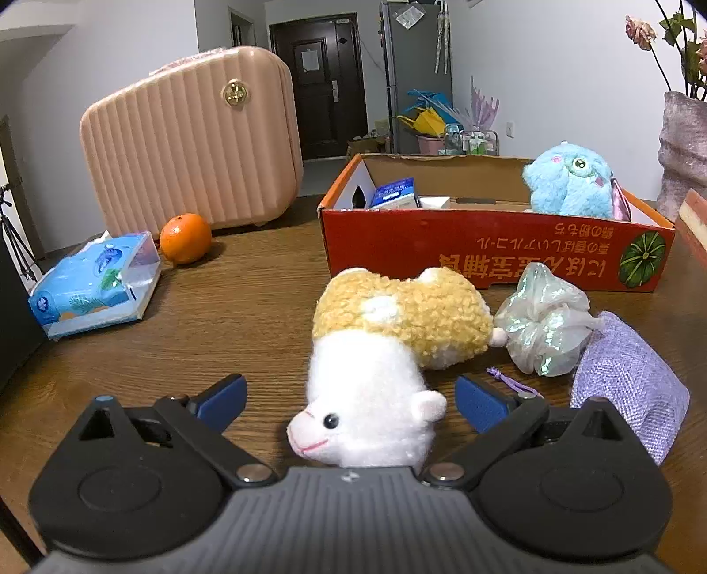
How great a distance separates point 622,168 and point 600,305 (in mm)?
894

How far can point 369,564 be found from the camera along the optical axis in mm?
37

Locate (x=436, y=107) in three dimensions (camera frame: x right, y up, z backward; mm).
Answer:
(635, 1416, -2137)

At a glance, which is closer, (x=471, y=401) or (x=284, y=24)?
(x=471, y=401)

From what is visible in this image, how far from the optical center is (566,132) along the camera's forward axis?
38.87 inches

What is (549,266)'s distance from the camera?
235 millimetres

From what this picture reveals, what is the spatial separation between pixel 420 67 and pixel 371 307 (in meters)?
2.937

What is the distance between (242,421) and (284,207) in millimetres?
288

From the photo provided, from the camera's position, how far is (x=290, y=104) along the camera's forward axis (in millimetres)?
382

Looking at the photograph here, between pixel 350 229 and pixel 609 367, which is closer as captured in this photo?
pixel 609 367

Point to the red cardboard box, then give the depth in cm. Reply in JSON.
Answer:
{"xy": [486, 251], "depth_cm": 23.6}

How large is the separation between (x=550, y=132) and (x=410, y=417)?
1491 mm

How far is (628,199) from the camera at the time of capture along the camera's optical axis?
26.0 centimetres

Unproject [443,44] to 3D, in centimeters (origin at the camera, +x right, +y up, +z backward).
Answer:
(77.7, 213.6, -213.7)

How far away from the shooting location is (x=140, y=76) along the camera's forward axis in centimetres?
183.0

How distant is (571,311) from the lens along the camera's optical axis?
150 mm

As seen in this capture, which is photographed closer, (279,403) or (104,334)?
(279,403)

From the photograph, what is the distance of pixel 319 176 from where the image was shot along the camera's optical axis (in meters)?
3.647
